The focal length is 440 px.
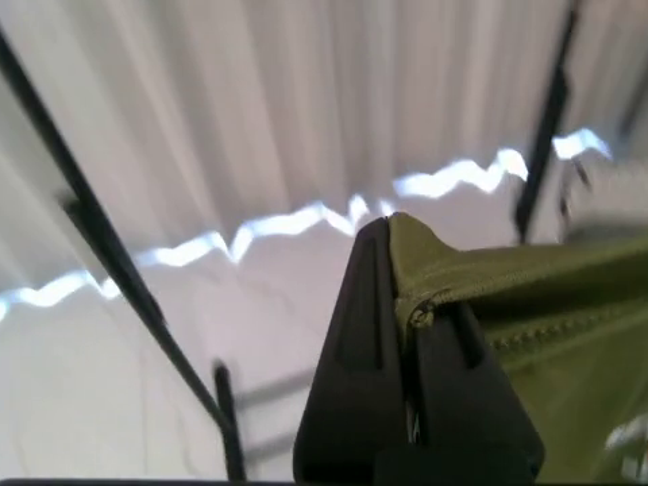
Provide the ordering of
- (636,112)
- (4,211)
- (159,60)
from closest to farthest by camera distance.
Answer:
(159,60), (4,211), (636,112)

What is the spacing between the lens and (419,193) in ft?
5.421

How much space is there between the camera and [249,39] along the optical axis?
1153 mm

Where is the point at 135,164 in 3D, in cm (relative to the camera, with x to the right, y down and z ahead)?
(-53.9, -22.8, 129.5)

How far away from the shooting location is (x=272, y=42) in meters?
1.175

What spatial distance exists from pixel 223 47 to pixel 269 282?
692 millimetres

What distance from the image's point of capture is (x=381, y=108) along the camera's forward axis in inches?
53.50

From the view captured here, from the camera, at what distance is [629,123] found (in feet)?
5.005

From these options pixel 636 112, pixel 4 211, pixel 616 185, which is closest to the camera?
pixel 616 185

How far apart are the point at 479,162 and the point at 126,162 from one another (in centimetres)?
126.0

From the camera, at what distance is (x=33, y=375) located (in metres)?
1.254

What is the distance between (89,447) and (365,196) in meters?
1.111

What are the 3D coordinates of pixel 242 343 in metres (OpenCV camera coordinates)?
(-0.229, 0.288, 1.264)

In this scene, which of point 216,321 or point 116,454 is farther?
point 216,321

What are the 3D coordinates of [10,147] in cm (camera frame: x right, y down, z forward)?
(-78.6, -24.0, 114.3)

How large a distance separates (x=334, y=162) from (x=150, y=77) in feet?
1.921

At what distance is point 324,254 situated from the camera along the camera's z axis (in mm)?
1474

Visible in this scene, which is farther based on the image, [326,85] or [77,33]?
[326,85]

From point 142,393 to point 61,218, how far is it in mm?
553

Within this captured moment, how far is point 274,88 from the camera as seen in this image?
1.264 m

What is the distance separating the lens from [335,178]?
1483 mm

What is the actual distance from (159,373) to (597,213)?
121.5cm
